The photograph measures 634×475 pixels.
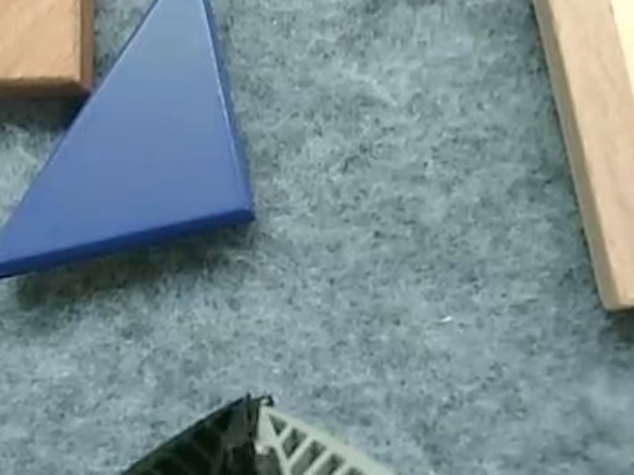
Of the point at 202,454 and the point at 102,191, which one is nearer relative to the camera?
the point at 202,454

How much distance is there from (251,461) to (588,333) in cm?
5.9

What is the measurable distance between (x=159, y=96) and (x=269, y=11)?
0.03 metres

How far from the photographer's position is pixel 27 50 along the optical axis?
0.14 metres

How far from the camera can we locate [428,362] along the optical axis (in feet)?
0.44

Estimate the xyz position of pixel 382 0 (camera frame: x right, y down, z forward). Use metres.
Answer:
(0.011, -0.041, 0.145)

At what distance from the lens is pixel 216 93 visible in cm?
13.6

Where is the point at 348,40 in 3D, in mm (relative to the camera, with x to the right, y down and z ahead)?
(5, -34, 144)

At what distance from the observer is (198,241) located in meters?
0.14

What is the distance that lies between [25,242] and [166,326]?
27mm

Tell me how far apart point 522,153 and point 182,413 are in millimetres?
73

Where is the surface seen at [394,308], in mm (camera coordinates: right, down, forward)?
(13, 12, 136)

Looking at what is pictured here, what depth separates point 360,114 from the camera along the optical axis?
0.466 ft

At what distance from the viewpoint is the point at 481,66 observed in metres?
0.14

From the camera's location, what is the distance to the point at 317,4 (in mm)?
146

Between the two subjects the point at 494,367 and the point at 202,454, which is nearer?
the point at 202,454

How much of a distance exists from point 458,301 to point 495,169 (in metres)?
0.02

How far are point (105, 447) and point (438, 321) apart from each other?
6.1cm

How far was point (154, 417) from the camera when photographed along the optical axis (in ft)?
0.45

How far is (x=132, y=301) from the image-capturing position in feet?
0.46

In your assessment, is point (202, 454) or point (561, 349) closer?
point (202, 454)
